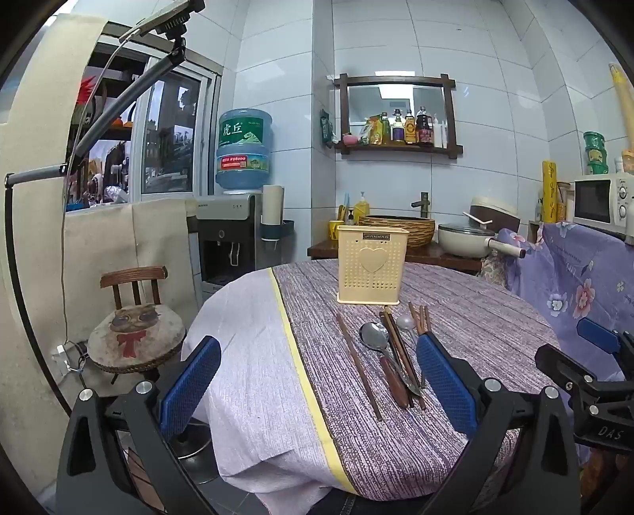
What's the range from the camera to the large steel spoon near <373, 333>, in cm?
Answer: Maybe 34.5 centimeters.
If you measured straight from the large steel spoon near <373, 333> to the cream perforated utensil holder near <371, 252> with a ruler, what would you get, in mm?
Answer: approx 173 millimeters
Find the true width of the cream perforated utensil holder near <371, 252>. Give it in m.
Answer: My estimate is 0.130 meters.
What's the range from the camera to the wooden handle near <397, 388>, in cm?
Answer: The wooden handle near <397, 388> sits about 23.8 centimeters away.
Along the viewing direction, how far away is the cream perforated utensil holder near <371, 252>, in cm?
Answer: Roughly 46.2 centimeters.
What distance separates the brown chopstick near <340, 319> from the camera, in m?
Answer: 0.425 meters from the camera.
